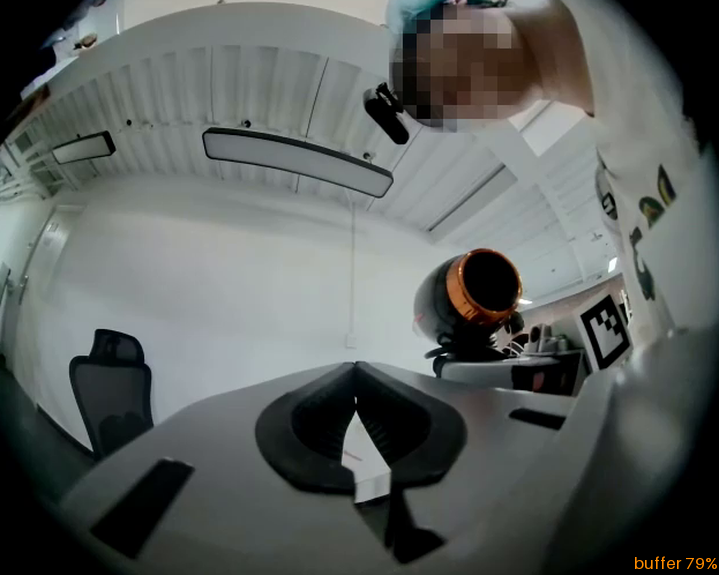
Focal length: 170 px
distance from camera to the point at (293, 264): 1.3 metres
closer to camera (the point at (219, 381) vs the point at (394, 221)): the point at (219, 381)
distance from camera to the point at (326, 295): 1.3 metres
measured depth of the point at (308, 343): 1.2 metres
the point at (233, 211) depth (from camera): 1.3 metres
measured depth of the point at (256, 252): 1.2 metres
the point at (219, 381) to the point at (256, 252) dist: 1.0 metres
